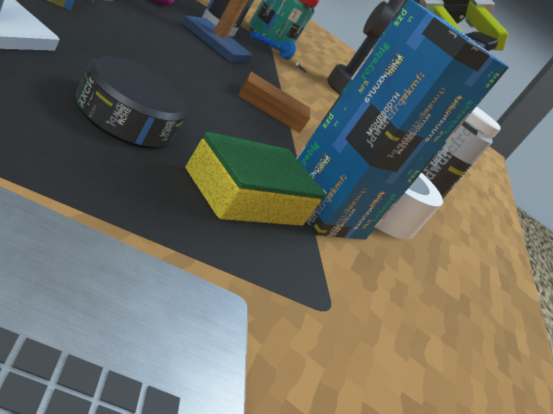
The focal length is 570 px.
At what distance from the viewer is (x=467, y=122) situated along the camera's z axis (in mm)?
687

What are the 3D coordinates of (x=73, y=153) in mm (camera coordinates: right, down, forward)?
(-140, -37, 389)

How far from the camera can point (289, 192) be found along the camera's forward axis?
0.448 meters

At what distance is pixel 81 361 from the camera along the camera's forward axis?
245mm

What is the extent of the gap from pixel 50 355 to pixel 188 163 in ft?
0.781

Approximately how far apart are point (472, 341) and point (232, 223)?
24.1cm

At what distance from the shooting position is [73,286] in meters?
0.277

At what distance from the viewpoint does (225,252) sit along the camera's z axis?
397 millimetres

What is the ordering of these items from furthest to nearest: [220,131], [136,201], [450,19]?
[450,19] > [220,131] > [136,201]

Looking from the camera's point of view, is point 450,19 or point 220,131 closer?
point 220,131

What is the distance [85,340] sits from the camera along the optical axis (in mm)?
256

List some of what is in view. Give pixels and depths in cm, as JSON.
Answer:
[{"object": "box", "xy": [394, 119], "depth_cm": 44.9}, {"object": "block", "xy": [275, 102], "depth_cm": 66.9}, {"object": "sponge", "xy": [253, 181], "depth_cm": 42.0}, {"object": "plug", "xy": [483, 40], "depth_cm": 62.8}]

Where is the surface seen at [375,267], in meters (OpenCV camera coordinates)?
(0.089, 0.055, 0.511)

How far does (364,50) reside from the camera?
936 mm

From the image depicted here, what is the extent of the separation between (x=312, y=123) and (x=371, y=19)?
0.289 meters

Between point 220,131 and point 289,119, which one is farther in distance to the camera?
point 289,119

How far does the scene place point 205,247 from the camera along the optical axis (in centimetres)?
38.8

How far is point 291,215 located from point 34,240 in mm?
229
